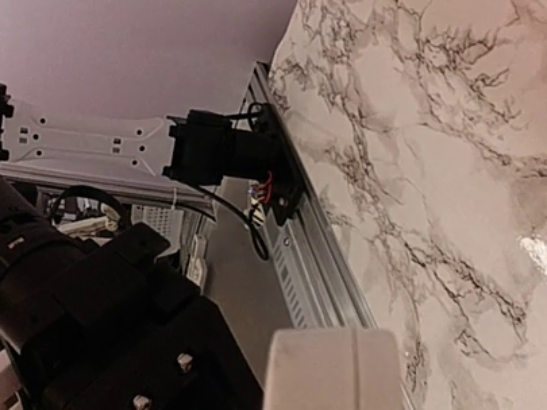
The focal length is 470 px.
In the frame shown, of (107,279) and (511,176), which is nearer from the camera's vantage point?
(107,279)

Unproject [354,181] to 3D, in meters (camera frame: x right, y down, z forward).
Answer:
(0.075, -0.022, 0.424)

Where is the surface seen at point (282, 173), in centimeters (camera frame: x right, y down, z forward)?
(1.1, -3.8, 56.3)

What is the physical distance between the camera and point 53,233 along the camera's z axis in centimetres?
17.2

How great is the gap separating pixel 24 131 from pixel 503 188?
0.439 m

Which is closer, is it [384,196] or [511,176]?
[511,176]

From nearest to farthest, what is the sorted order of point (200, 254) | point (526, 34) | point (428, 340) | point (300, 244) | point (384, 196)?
point (526, 34)
point (428, 340)
point (384, 196)
point (300, 244)
point (200, 254)

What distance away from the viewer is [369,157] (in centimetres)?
40.7

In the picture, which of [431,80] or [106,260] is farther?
[431,80]

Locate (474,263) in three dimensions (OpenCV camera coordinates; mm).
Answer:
(127, 39, 276)

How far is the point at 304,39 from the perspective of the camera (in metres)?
0.576

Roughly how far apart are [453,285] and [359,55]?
0.252m

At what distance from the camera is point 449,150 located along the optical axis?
0.310 m

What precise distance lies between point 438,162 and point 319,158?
19.1 centimetres

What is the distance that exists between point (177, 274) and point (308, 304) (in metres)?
0.341

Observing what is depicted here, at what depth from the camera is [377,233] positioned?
1.257ft

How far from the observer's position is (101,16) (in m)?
0.632

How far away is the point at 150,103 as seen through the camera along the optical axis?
29.33 inches

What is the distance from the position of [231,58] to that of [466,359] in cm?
59.2

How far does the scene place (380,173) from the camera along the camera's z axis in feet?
1.269

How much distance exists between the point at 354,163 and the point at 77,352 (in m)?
0.335

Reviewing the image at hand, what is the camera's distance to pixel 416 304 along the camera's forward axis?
0.325m

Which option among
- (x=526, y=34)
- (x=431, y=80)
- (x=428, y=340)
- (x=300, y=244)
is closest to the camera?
(x=526, y=34)
